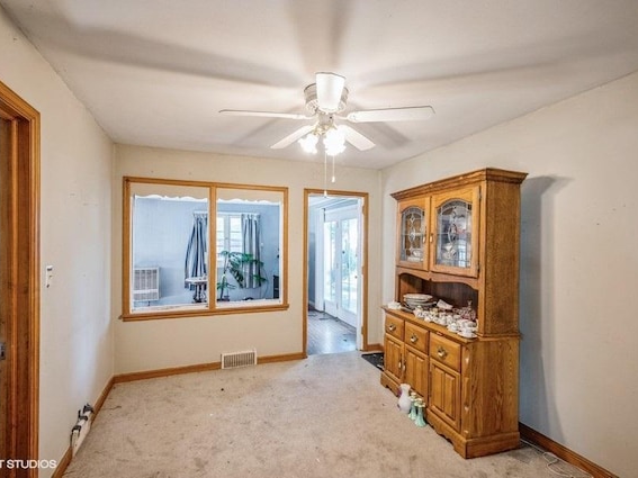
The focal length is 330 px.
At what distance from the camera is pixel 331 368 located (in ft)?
12.3

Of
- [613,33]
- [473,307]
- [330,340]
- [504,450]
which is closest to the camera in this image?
[613,33]

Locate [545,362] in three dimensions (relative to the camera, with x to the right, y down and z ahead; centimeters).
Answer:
(165, 90, 238)

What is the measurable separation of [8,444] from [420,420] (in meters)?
2.59

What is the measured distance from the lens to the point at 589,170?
2133 millimetres

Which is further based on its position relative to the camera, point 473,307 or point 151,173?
point 151,173

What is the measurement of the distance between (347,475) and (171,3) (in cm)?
269

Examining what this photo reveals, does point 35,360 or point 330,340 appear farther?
point 330,340

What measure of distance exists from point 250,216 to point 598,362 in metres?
5.82

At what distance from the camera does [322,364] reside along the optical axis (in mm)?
3844

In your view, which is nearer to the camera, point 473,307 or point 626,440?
point 626,440

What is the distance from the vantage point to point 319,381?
11.1 ft

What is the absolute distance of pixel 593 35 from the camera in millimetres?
1548

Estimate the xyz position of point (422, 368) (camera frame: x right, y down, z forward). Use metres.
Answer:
(0.87, 1.09, 2.73)

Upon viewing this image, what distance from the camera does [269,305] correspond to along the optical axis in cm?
393

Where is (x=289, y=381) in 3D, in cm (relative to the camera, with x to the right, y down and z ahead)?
(-30, 148, 338)

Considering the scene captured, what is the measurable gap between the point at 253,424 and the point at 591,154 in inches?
122

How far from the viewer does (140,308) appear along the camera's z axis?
3.59m

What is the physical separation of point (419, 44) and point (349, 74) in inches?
17.2

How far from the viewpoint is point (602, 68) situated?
1846 millimetres

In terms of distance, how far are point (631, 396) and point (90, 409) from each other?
3.63 m

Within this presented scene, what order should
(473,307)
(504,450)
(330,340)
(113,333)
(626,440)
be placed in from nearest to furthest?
(626,440), (504,450), (473,307), (113,333), (330,340)

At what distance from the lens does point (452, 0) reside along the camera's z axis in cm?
133
